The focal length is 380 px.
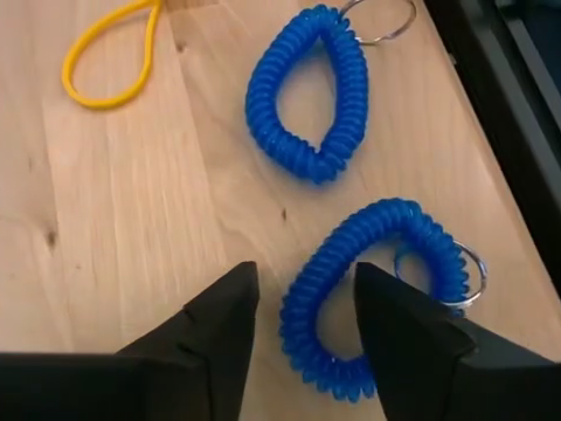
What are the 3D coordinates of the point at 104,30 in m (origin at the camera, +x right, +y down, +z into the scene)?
(-0.056, -0.057, 0.119)

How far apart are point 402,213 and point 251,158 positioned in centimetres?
4.5

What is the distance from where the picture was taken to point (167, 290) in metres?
0.100

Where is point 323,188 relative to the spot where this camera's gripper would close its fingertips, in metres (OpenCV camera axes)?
(0.006, -0.026, 0.001)

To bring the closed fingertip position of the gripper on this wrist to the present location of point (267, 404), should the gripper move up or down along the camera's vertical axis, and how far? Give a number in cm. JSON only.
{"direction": "down", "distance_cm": 2.9}

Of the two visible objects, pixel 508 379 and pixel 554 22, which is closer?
pixel 508 379

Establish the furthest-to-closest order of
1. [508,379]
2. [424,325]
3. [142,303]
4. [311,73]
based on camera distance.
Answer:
[311,73]
[142,303]
[424,325]
[508,379]

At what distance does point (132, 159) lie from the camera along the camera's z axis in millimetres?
109

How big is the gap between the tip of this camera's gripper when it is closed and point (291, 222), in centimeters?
1.7

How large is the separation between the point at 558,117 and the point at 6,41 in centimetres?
17.1

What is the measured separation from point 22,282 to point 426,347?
0.327 ft

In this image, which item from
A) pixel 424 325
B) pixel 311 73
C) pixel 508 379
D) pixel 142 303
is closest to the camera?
pixel 508 379

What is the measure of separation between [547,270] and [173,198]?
0.359 feet

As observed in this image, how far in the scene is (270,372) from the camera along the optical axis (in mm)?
97

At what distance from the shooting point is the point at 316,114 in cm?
11.6

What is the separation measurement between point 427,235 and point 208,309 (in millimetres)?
61

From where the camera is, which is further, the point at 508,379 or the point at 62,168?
the point at 62,168

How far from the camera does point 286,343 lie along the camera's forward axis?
0.095m

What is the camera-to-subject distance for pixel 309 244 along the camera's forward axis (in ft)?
0.348

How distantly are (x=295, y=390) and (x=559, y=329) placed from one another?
0.245 feet

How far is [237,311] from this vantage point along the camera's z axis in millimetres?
78

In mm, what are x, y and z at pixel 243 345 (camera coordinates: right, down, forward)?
(-8, 30, 85)

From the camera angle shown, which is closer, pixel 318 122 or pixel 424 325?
pixel 424 325

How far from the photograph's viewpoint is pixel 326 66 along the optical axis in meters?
0.121

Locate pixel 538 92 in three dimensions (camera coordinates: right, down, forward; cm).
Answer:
(7.9, -3.6, 11.8)

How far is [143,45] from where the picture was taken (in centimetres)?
11.8

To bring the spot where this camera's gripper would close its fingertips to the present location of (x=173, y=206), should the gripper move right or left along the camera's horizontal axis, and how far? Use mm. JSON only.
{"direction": "left", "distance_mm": 37}
